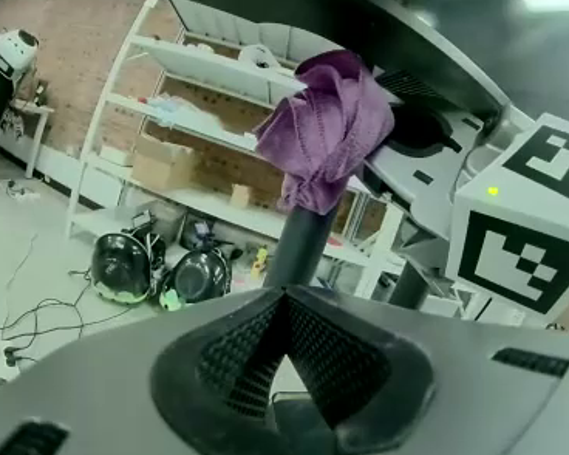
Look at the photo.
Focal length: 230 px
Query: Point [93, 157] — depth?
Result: I'd say 119.9 cm.
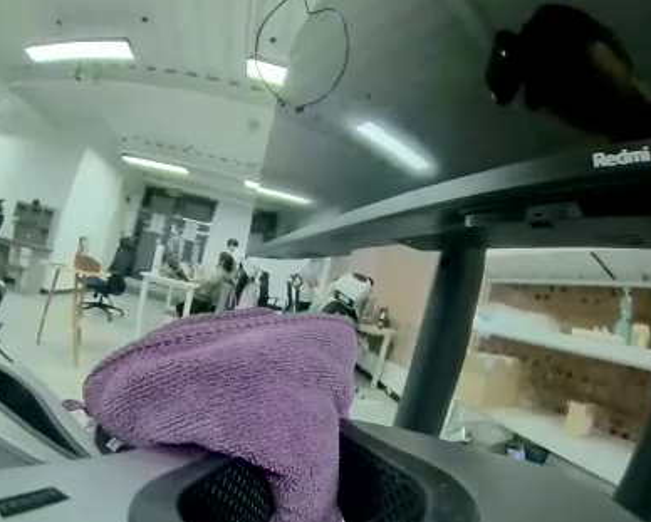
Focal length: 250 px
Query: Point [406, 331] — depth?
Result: I'd say 292.8 cm.
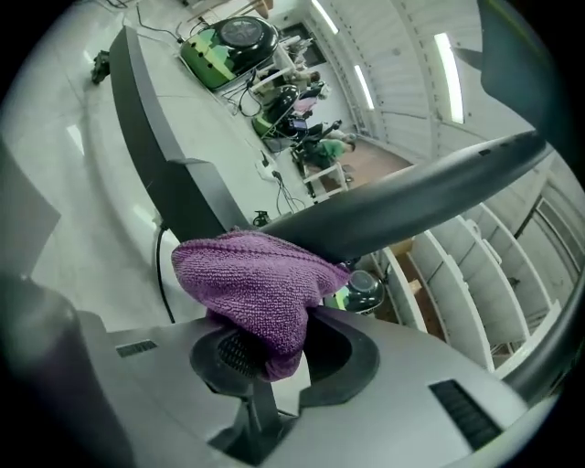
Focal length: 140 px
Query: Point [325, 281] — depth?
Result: I'd say 9.6 cm.
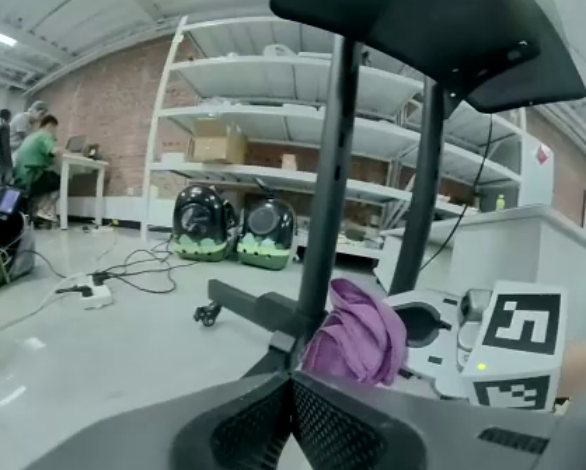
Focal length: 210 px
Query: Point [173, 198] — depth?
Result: I'd say 210.9 cm.
